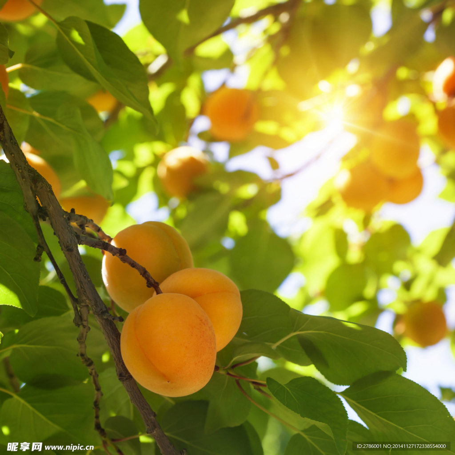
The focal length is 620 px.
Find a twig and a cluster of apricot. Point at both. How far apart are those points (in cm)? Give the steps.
Twig: at (90, 368), depth ≈ 31.2 cm
Cluster of apricot: at (171, 314), depth ≈ 28.2 cm
Gap in the image plane ≈ 5.4 cm
Depth gap = 31.2 − 28.2 = 3.0 cm
Total distance = √(gap in the image plane² + depth gap²) = √(5.4² + 3.0²) = 6.2 cm
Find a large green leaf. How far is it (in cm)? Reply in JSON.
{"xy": [345, 347], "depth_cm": 33.9}
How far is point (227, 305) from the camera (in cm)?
31.1
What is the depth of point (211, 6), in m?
0.42
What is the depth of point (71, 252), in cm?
28.9
